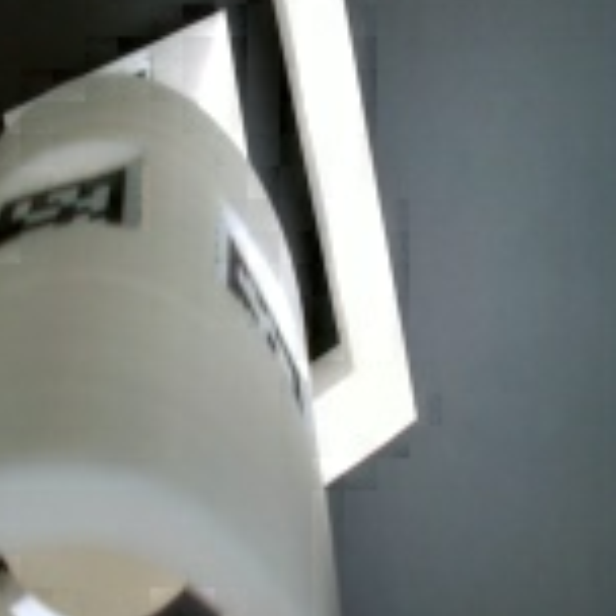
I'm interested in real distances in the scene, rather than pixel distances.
Please compute the straight-line distance between pixel (577, 553) and pixel (549, 160). Round it. Tell me briefly.

Straight line: 11 centimetres.

Tell me how far into the scene pixel (553, 233) sits, measured from the camera. Round it. Tell me briefly.

Pixel (553, 233) sits about 29 centimetres away.

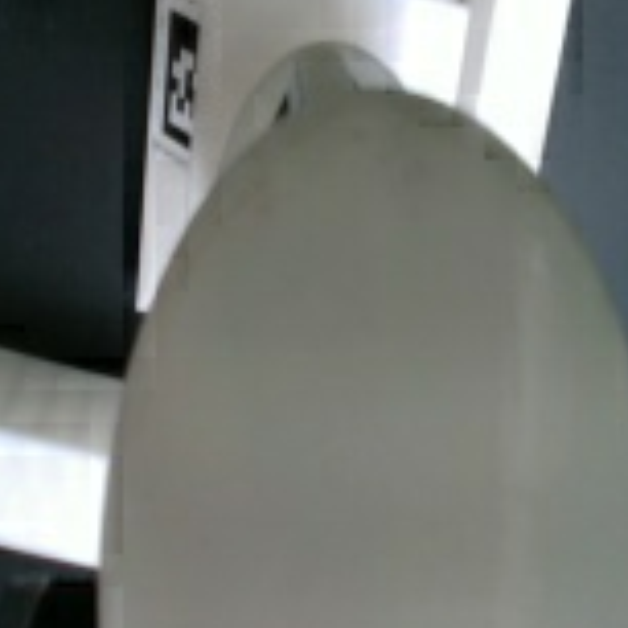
Please compute the straight-line distance between pixel (305, 305) and pixel (80, 149). Round it. Tell me briefly.

Straight line: 14 centimetres.

Tell me how far into the scene pixel (231, 494) sits, measured from the camera. Round it. Tell me briefly.

Pixel (231, 494) sits about 7 centimetres away.

